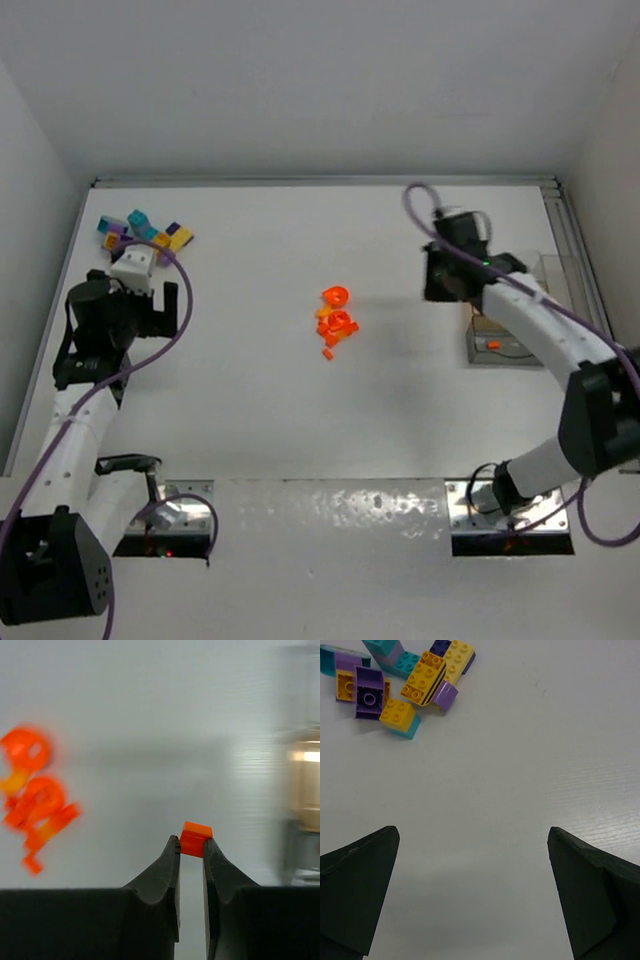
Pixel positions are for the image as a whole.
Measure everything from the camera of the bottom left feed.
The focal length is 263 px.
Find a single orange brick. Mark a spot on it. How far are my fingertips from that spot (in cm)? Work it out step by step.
Where the fingertips would meet: pixel (192, 843), depth ≈ 14.9 cm
Single orange brick: pixel (196, 838), depth ≈ 14.2 cm
Ahead = object depth − fingertip depth = 14.2 − 14.9 = -0.7 cm
Right of the fingertips ≈ 0.2 cm
Down from the fingertips ≈ -0.4 cm
Distance = √(ahead² + right² + down²) = √((-0.7)² + 0.2² + (-0.4)²) = 0.8 cm
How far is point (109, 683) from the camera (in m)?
0.261
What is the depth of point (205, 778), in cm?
27.0
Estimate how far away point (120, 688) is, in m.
0.261
